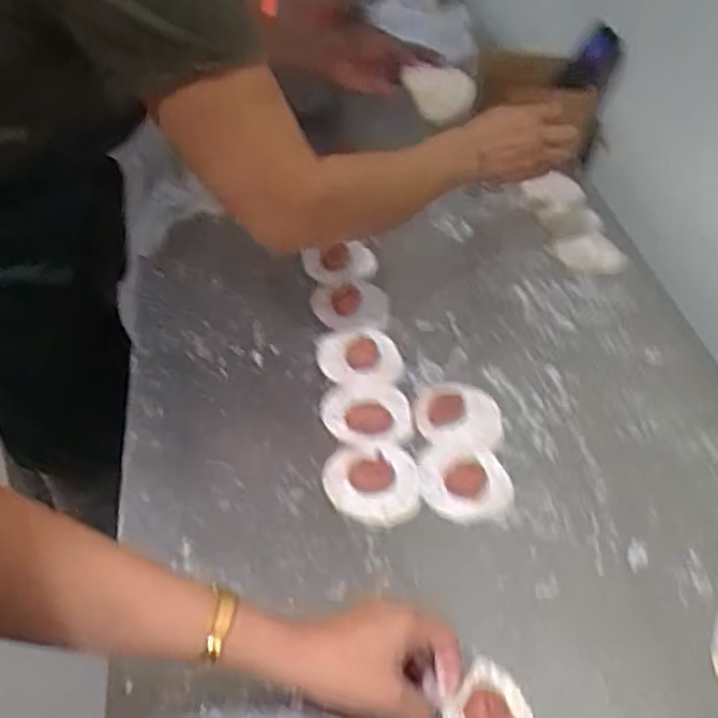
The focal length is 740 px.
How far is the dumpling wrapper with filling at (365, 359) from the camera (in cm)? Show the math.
Edge pixels: (315, 357), (402, 357)
Physical span ≈ 9.0 cm
Span in pixels = 402 − 315 = 87 px
Distance = focal length × physical span ÷ span in pixels = 740 × 9.0 ÷ 87 = 76.6 cm
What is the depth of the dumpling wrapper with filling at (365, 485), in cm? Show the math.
Edge pixels: (322, 484), (419, 484)
Physical span ≈ 8.3 cm
Span in pixels = 419 − 322 = 97 px
Distance = focal length × physical span ÷ span in pixels = 740 × 8.3 ÷ 97 = 63.3 cm
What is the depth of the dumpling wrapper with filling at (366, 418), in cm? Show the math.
Edge pixels: (319, 413), (411, 414)
Physical span ≈ 8.8 cm
Span in pixels = √((411 − 319)² + (414 − 413)²) = 92 px
Distance = focal length × physical span ÷ span in pixels = 740 × 8.8 ÷ 92 = 70.8 cm
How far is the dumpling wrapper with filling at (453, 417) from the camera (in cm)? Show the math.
Edge pixels: (414, 416), (501, 416)
Physical span ≈ 8.5 cm
Span in pixels = 501 − 414 = 87 px
Distance = focal length × physical span ÷ span in pixels = 740 × 8.5 ÷ 87 = 72.3 cm
